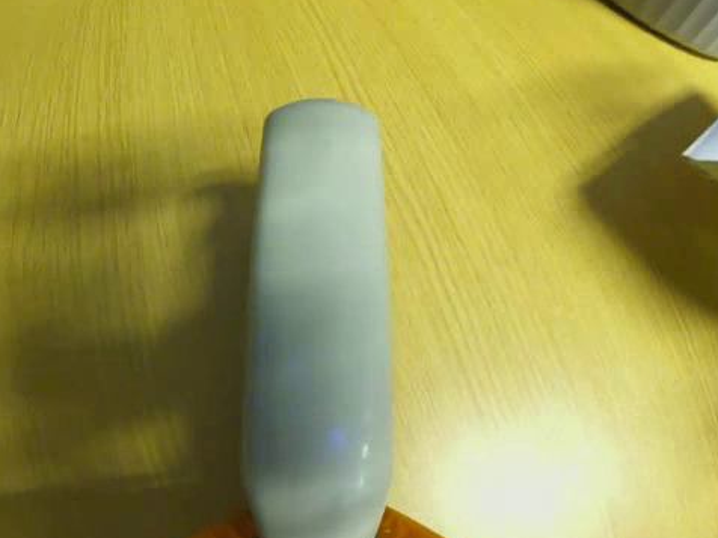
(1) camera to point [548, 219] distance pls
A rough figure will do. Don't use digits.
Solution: One hundred eighty-nine millimetres
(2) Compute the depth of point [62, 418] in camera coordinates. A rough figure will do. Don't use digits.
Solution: One hundred thirty-six millimetres
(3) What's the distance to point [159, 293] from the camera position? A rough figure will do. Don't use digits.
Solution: One hundred fifty-nine millimetres
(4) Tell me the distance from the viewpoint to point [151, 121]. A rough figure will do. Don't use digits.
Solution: One hundred eighty-eight millimetres
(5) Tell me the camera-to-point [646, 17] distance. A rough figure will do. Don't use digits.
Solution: Two hundred sixty millimetres
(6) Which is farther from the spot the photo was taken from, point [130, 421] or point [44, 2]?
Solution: Point [44, 2]
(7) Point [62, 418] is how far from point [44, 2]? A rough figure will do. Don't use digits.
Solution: Two hundred ninety-seven millimetres
